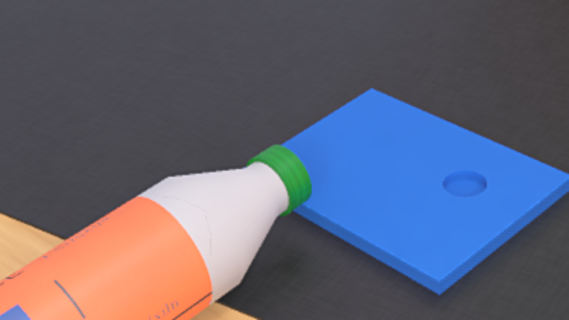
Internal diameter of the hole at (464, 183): 2.1cm
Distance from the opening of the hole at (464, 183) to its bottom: 0.6cm
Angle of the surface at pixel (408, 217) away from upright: 90°
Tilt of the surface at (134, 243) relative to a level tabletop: 23°
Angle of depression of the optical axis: 35°
